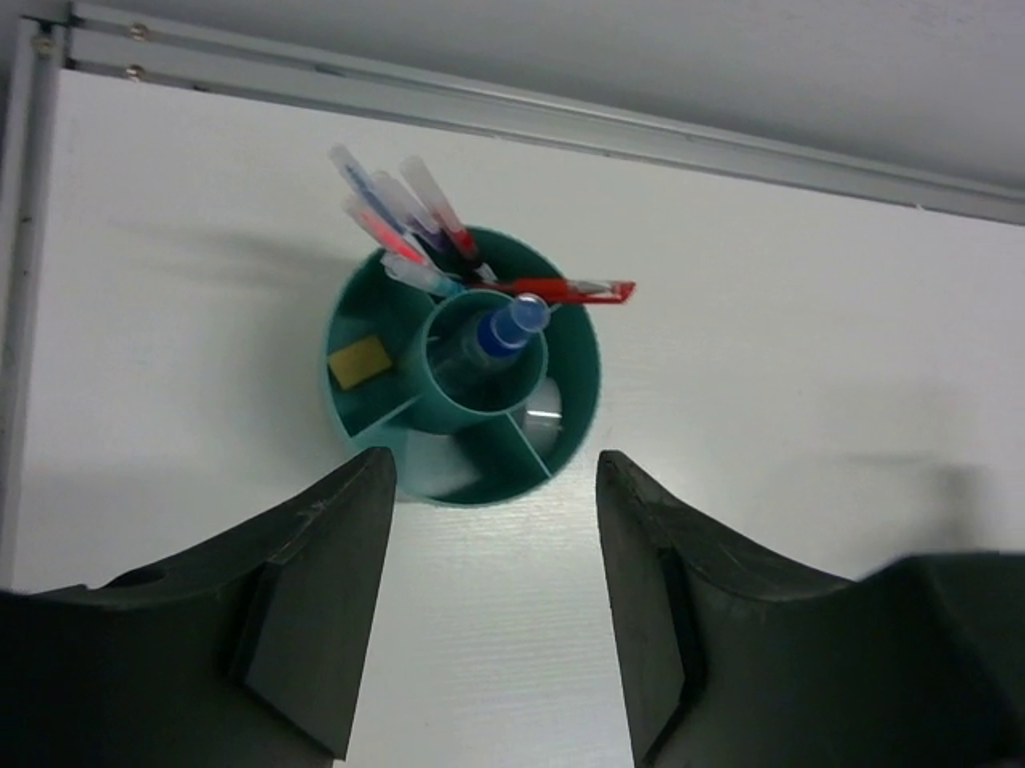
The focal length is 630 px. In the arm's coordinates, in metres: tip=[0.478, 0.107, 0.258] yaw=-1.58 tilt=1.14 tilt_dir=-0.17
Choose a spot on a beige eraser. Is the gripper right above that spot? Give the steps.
Beige eraser: at (359, 360)
Where the gripper would land: (371, 507)
Error right in the image ≈ -0.015 m
Error up in the image ≈ 0.080 m
Image right, in the arm's axes = (cos(yaw), sin(yaw)) = (cos(-1.58), sin(-1.58)) = (-0.009, -1.000)
Image up, in the arm's axes = (-sin(yaw), cos(yaw)) = (1.000, -0.009)
Move = error right * image right + error up * image up = -0.015 * (-0.009, -1.000) + 0.080 * (1.000, -0.009) = (0.080, 0.014) m
Target = tip + move = (0.478, 0.107) + (0.080, 0.014) = (0.558, 0.121) m
Distance to move = sqrt(0.080^2 + 0.014^2) = 0.081 m
Lined up (within 0.02 m)? 0.081 >= 0.02, so no
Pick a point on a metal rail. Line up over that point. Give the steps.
Metal rail: at (527, 116)
Where the gripper would land: (371, 507)
Error right in the image ≈ 0.104 m
Error up in the image ≈ 0.301 m
Image right, in the arm's axes = (cos(yaw), sin(yaw)) = (cos(-1.58), sin(-1.58)) = (-0.009, -1.000)
Image up, in the arm's axes = (-sin(yaw), cos(yaw)) = (1.000, -0.009)
Move = error right * image right + error up * image up = 0.104 * (-0.009, -1.000) + 0.301 * (1.000, -0.009) = (0.300, -0.107) m
Target = tip + move = (0.478, 0.107) + (0.300, -0.107) = (0.778, 0.000) m
Distance to move = sqrt(0.300^2 + (-0.107)^2) = 0.319 m
Already lined up (within 0.02 m)? 0.319 >= 0.02, so no
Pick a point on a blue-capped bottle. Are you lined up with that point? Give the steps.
Blue-capped bottle: at (513, 322)
Where the gripper would land: (371, 507)
Error right in the image ≈ 0.040 m
Error up in the image ≈ 0.074 m
Image right, in the arm's axes = (cos(yaw), sin(yaw)) = (cos(-1.58), sin(-1.58)) = (-0.009, -1.000)
Image up, in the arm's axes = (-sin(yaw), cos(yaw)) = (1.000, -0.009)
Move = error right * image right + error up * image up = 0.040 * (-0.009, -1.000) + 0.074 * (1.000, -0.009) = (0.074, -0.041) m
Target = tip + move = (0.478, 0.107) + (0.074, -0.041) = (0.552, 0.066) m
Distance to move = sqrt(0.074^2 + (-0.041)^2) = 0.085 m
Lined up (within 0.02 m)? 0.085 >= 0.02, so no
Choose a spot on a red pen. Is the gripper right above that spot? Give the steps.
Red pen: at (564, 290)
Where the gripper would land: (371, 507)
Error right in the image ≈ 0.086 m
Error up in the image ≈ 0.112 m
Image right, in the arm's axes = (cos(yaw), sin(yaw)) = (cos(-1.58), sin(-1.58)) = (-0.009, -1.000)
Image up, in the arm's axes = (-sin(yaw), cos(yaw)) = (1.000, -0.009)
Move = error right * image right + error up * image up = 0.086 * (-0.009, -1.000) + 0.112 * (1.000, -0.009) = (0.111, -0.087) m
Target = tip + move = (0.478, 0.107) + (0.111, -0.087) = (0.589, 0.020) m
Distance to move = sqrt(0.111^2 + (-0.087)^2) = 0.141 m
Lined up (within 0.02 m)? 0.141 >= 0.02, so no
